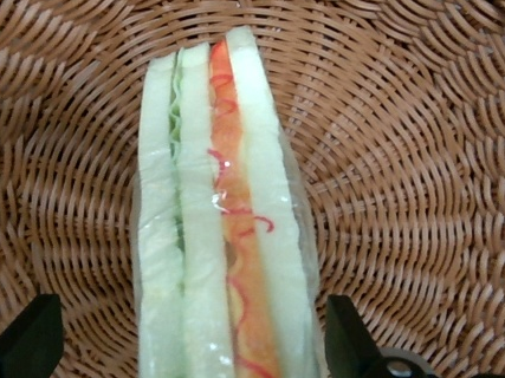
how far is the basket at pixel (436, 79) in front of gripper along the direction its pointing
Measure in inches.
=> Something like 2.1in.
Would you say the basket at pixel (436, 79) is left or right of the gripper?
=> Should be right.
